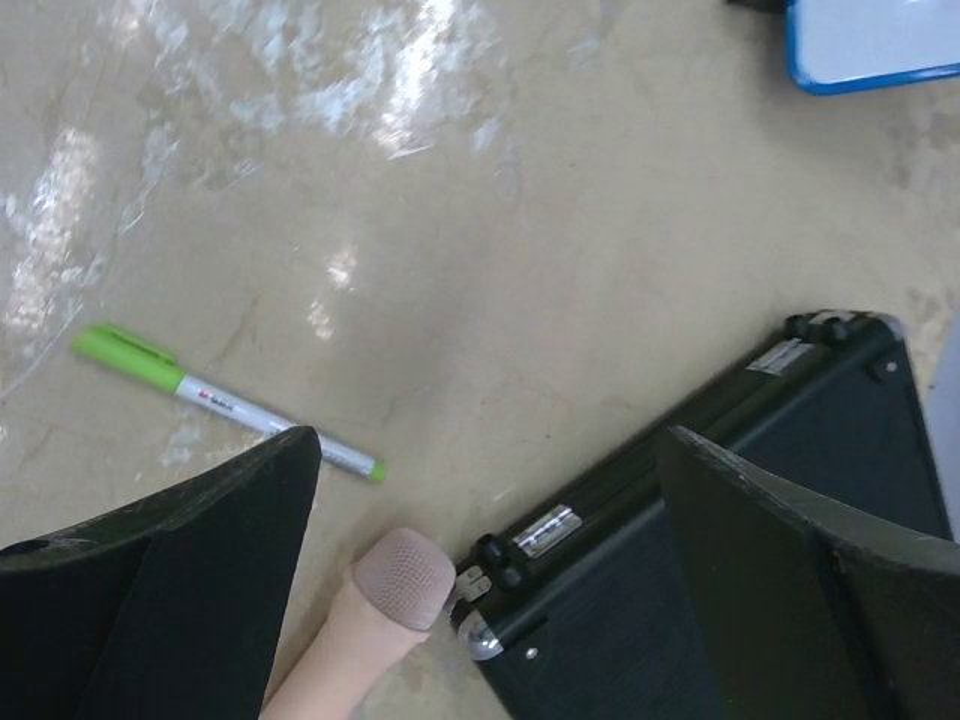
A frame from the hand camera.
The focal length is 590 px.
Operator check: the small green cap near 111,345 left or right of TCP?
left

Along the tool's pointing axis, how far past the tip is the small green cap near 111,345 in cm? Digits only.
7.6

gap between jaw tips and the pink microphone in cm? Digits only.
14.5

